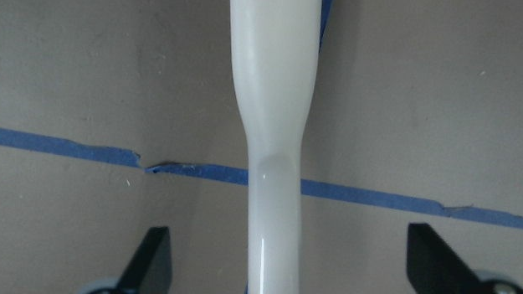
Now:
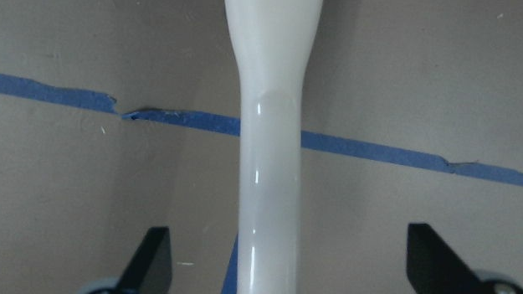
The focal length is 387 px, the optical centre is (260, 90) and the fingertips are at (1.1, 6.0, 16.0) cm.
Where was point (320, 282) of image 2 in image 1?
out of view
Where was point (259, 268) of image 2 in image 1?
out of view
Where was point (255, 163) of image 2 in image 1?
[261, 211]
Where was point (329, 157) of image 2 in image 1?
[331, 203]
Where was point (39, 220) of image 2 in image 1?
[70, 264]
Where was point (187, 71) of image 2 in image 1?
[202, 129]
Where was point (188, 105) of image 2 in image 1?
[203, 158]
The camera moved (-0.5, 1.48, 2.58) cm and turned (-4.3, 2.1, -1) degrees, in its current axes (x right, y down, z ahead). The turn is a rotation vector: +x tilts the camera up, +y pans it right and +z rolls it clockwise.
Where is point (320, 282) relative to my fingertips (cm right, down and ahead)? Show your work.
In image 1: out of view, so can't triangulate
Depth by eye ≈ 24.4 cm
Right of the camera = (x - centre x) × depth / focal length = (320 - 260) × 24.4 / 387 = 3.8 cm
Down from the camera = (y - centre y) × depth / focal length = (282 - 90) × 24.4 / 387 = 12.1 cm
From the fingertips = (right, down, depth) - fingertips = (3.8, 12.1, 24.4) - (1.1, 6.0, 16.0) = (2.7, 6.1, 8.4) cm
Would the fingertips close on that exact spot? no
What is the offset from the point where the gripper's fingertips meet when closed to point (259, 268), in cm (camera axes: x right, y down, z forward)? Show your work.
In image 1: out of view, so can't triangulate
Depth by eye ≈ 14.3 cm
Right of the camera = (x - centre x) × depth / focal length = (259 - 260) × 14.3 / 387 = 0.0 cm
Down from the camera = (y - centre y) × depth / focal length = (268 - 90) × 14.3 / 387 = 6.6 cm
From the fingertips = (right, down, depth) - fingertips = (0.0, 6.6, 14.3) - (1.1, 6.0, 16.0) = (-1.1, 0.6, -1.7) cm
Would the fingertips close on that exact spot? yes
